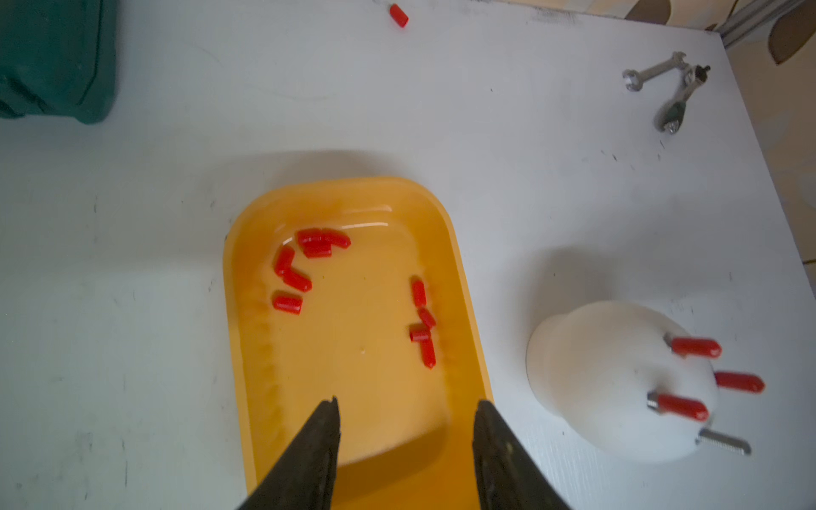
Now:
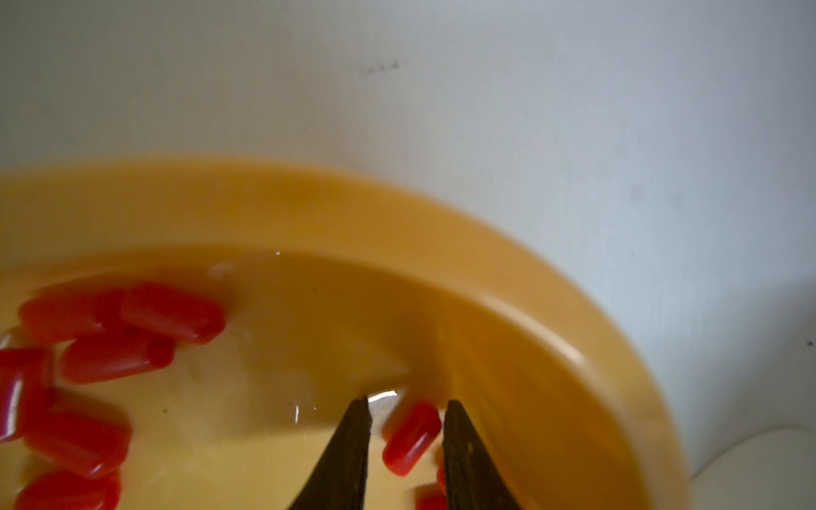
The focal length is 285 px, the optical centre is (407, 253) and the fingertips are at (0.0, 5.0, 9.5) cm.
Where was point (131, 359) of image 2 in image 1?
[324, 251]
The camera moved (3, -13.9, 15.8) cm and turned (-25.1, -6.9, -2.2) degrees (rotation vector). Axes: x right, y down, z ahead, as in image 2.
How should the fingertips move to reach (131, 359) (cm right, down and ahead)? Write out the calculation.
Same point in image 1: (324, 251)
Lens distortion: small
Without the rotation = (324, 251) rotated by (25.1, 6.9, 2.2) degrees = (356, 116)
Disparity in y = 116 - 359 = -243 px
Pixels from centre = 116 - 253 = -137 px
Depth = (focal length · move down - pixels from centre · move ahead) / disparity = (285 · (-13.9) - (-137) · 15.8) / (-243) = (-3961.5 - (-2164.6)) / (-243) = -1796.9 / (-243) = 7.4 cm
Right of the camera ≈ -7.2 cm
Down from the camera ≈ 2.6 cm
Offset = (right, down, depth) - fingertips = (-7.2, 2.6, 7.4) - (0.0, 5.0, 9.5) = (-7.2, -2.4, -2.1) cm
Would the fingertips close on that exact spot? no
